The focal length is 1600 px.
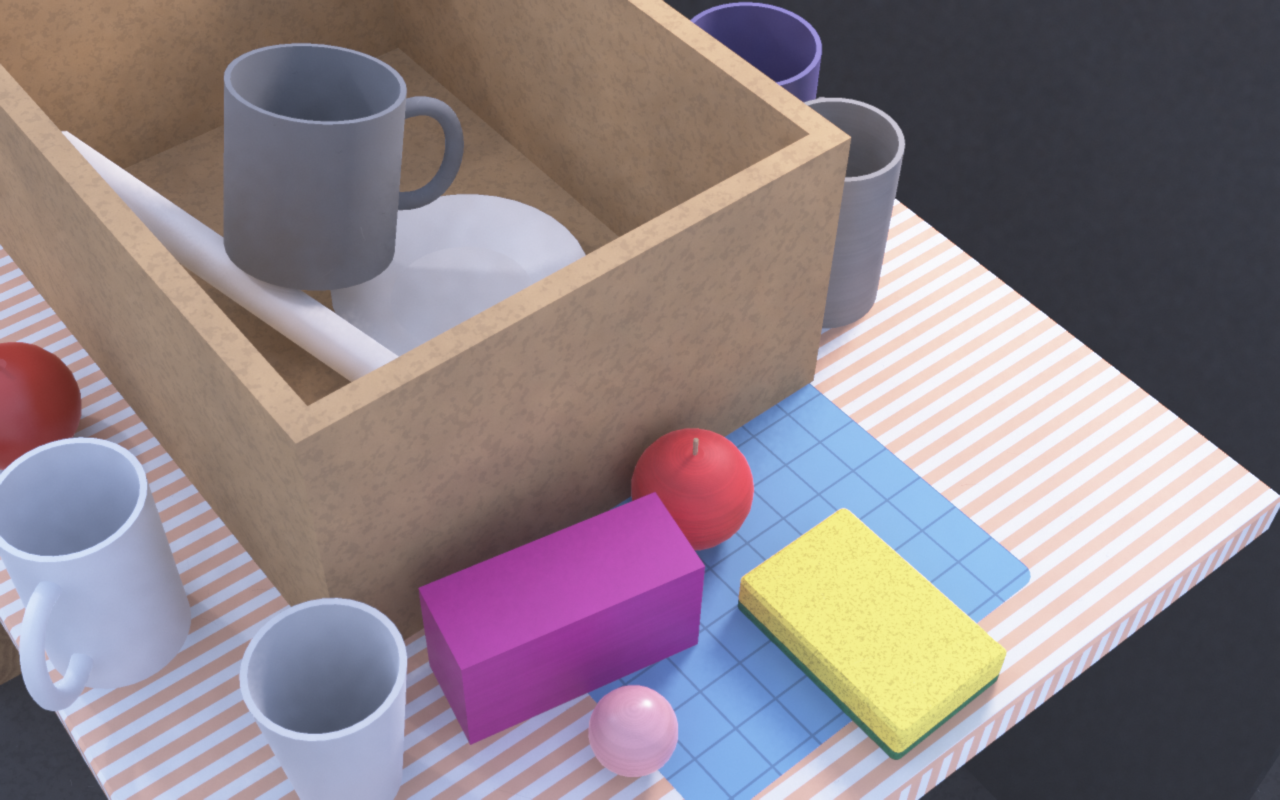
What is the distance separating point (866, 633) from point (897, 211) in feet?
1.061

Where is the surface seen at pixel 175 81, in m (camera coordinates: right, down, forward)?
(-0.279, -0.191, 0.958)

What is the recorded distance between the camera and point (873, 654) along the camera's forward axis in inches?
28.73

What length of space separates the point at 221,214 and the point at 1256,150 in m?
0.665

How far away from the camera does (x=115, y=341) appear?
2.621ft

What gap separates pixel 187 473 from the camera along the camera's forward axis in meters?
0.814

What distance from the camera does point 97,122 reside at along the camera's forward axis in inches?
37.00

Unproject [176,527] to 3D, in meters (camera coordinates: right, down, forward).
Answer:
(-0.232, 0.064, 0.799)

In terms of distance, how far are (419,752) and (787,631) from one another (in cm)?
17.7

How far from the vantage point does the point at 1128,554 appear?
800 millimetres

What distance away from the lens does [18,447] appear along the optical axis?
30.97 inches

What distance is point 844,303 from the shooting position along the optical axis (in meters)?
0.887

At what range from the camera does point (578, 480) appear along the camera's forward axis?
77.3cm

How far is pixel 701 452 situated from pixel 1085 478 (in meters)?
0.214

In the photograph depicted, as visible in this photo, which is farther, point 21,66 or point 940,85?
point 940,85

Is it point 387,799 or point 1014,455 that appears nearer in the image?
point 387,799

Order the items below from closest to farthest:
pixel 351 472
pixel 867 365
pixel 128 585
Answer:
1. pixel 351 472
2. pixel 128 585
3. pixel 867 365
